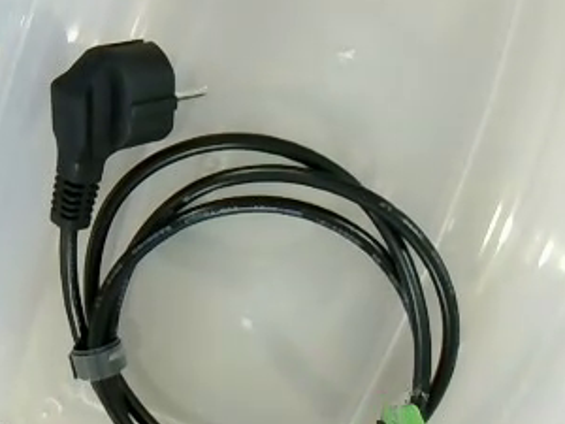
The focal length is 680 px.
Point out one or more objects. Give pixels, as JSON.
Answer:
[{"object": "coiled black power cable", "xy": [249, 334]}]

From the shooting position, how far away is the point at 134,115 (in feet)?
0.722

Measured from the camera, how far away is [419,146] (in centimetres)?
26.2

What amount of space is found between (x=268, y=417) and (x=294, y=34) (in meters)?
0.156

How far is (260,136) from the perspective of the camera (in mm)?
250

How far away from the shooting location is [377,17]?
0.841ft

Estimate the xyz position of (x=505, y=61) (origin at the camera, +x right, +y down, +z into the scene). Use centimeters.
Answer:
(8.9, -5.9, 25.7)

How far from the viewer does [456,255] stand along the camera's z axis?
0.267m

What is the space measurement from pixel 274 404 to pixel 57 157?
5.32 inches

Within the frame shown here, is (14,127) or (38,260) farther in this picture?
(38,260)

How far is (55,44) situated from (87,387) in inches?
5.84

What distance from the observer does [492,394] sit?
237 mm

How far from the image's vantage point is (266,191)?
10.37 inches

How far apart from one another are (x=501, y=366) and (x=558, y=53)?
0.124 metres

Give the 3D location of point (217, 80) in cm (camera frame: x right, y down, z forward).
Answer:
(-2.4, -5.1, 26.0)

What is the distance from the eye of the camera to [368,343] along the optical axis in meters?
0.272

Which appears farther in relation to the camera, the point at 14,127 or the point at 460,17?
the point at 460,17
